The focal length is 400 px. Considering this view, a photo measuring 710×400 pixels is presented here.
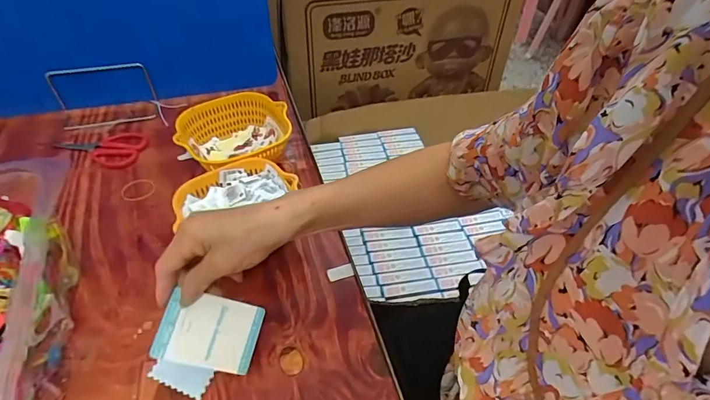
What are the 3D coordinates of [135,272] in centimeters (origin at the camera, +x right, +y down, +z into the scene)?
(-26.3, 8.6, 48.4)

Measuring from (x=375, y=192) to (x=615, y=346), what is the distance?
23.3 cm

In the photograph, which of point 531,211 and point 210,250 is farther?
point 210,250

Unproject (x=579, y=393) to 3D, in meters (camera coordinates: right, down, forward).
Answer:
(0.130, 0.112, 0.234)

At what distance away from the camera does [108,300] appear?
1.502 ft

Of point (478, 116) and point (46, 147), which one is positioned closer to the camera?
point (46, 147)

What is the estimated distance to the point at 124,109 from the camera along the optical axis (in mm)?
707

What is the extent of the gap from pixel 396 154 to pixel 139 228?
55.2cm

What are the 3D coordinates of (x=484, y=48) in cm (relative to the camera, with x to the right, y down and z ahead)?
(30.5, -35.7, 95.4)

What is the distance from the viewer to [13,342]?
34.4cm

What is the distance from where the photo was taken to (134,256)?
50.1 cm

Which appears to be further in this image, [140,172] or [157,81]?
[157,81]

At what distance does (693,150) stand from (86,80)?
2.574ft

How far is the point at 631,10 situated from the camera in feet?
0.71

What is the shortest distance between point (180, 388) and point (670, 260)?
407 mm

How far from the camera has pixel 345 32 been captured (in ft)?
2.71

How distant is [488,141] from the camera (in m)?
0.37

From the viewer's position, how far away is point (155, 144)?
0.64 metres

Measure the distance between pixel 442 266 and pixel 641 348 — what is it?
19.48 inches

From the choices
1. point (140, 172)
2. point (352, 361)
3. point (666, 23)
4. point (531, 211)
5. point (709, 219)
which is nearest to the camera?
point (709, 219)

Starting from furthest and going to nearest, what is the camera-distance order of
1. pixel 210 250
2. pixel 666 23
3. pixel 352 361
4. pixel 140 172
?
pixel 140 172 > pixel 352 361 > pixel 210 250 > pixel 666 23

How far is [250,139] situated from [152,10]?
20.9cm

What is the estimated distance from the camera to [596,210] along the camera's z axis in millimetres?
223
